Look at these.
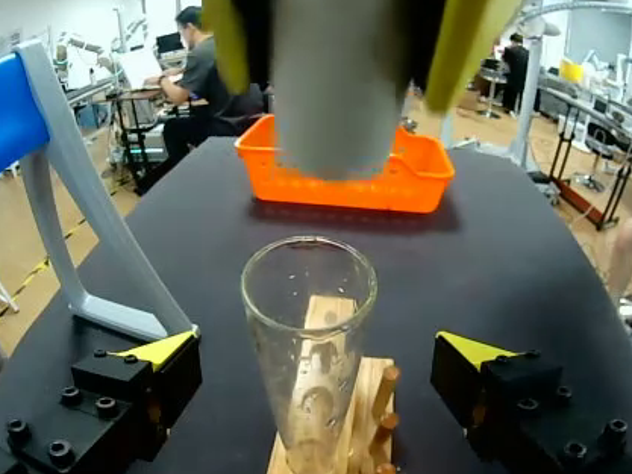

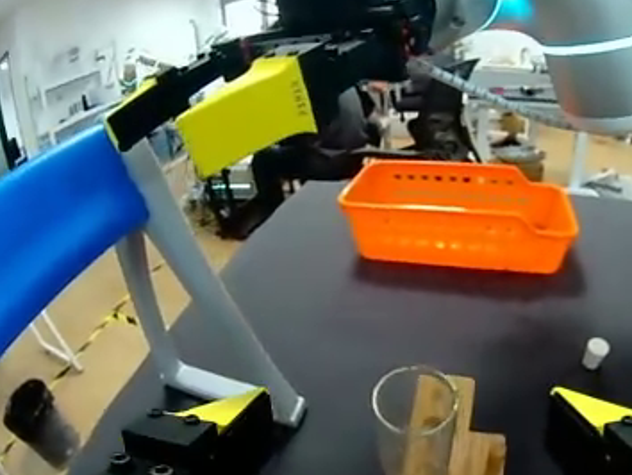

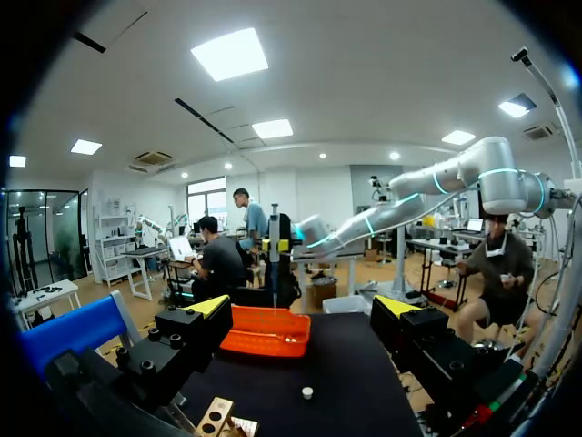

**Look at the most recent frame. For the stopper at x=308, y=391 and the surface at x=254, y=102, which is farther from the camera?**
The surface at x=254, y=102.

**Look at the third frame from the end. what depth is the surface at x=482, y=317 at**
28.9 cm.

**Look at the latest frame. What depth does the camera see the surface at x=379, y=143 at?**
355.1 cm.

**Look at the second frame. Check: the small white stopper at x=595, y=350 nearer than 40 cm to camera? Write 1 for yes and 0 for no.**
1

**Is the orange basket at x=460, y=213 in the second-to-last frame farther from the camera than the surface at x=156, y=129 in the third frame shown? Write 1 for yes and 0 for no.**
0

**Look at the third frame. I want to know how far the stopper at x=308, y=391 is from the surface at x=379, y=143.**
421.9 cm.

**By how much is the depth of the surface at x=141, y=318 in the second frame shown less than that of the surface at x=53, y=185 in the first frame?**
195.8 cm.

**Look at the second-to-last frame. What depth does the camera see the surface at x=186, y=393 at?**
36.0 cm.

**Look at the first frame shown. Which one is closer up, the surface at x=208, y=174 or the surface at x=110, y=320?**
The surface at x=110, y=320.

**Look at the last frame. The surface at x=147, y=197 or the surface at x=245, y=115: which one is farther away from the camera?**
The surface at x=147, y=197.

